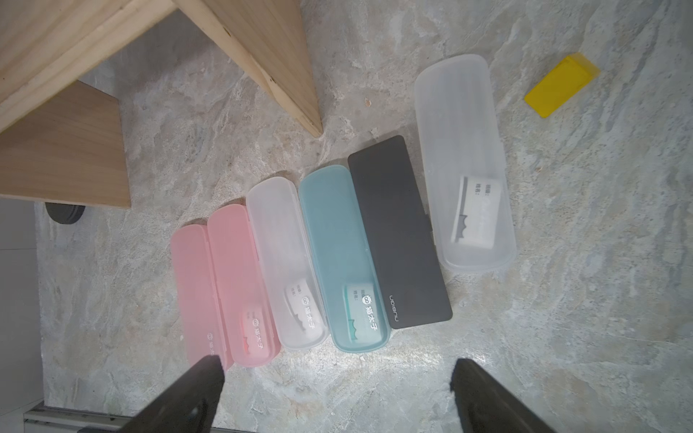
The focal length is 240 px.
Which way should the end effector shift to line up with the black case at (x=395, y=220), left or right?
Right
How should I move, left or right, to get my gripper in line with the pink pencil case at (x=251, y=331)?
Left
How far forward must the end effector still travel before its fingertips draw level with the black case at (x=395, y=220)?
19.0cm
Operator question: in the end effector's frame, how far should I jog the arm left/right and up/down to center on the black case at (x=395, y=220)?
Right 6.6cm, then down 2.7cm
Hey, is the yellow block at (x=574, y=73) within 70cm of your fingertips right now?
Yes
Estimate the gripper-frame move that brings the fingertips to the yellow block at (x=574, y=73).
Right 21.7cm, then up 10.8cm, then forward 19.9cm
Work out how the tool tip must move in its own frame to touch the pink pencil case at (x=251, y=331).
Left 12.7cm, then down 19.9cm, then forward 19.7cm
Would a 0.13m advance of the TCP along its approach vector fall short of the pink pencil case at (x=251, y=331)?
Yes
